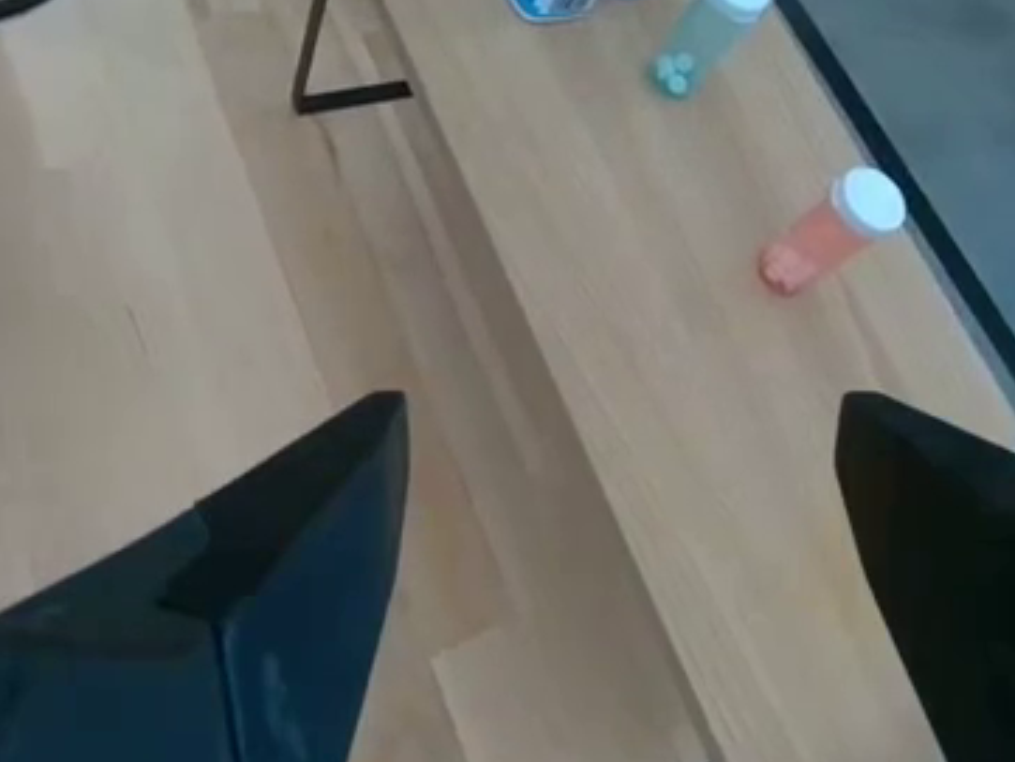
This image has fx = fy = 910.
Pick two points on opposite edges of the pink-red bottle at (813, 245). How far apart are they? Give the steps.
Real size: about 6.4 cm
Endpoints: (765, 282), (893, 185)
Size in the image = sqrt((893 - 765)^2 + (282 - 185)^2) = 161 px
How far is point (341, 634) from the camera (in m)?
0.087
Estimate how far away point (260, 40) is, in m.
0.524
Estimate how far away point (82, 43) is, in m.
0.486
